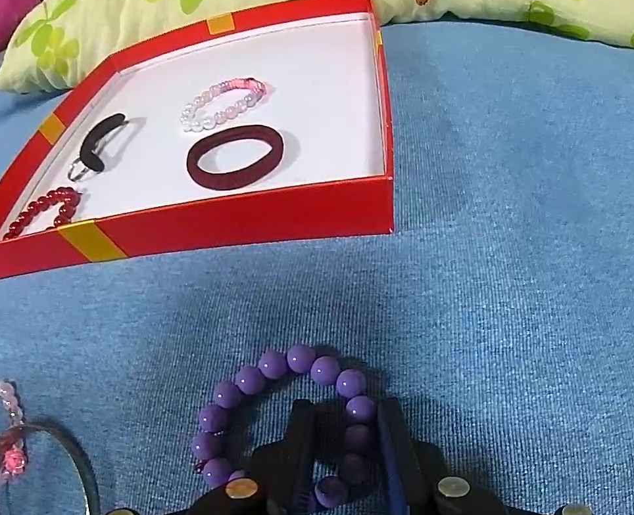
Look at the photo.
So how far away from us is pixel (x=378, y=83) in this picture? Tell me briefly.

Pixel (x=378, y=83) sits 223 mm from the camera.

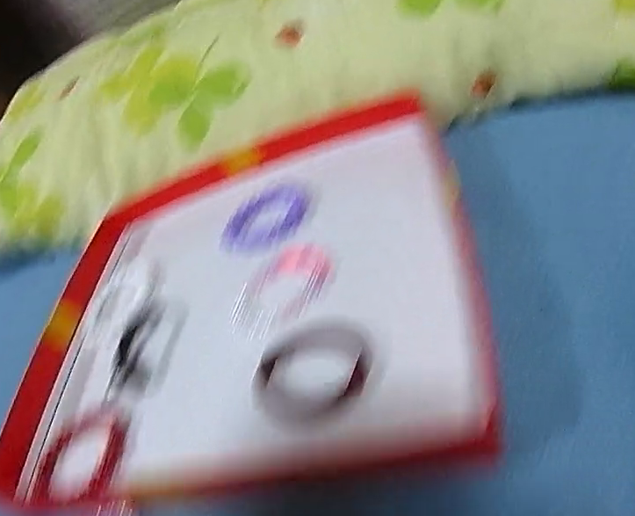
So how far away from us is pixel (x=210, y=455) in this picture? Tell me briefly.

Pixel (x=210, y=455) sits 225 mm from the camera.

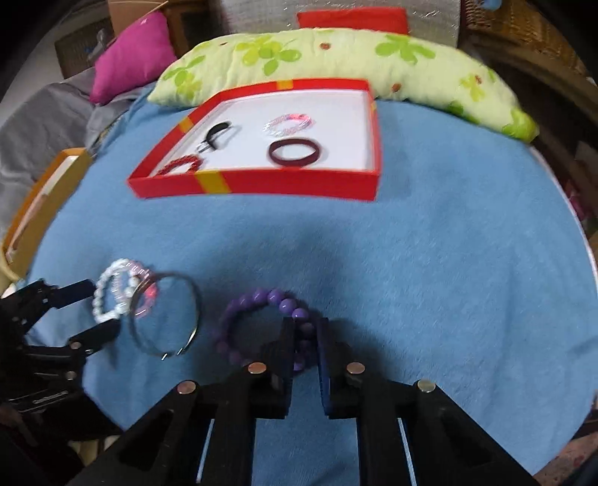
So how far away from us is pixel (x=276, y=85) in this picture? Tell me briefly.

Pixel (x=276, y=85) sits 305 mm from the camera.

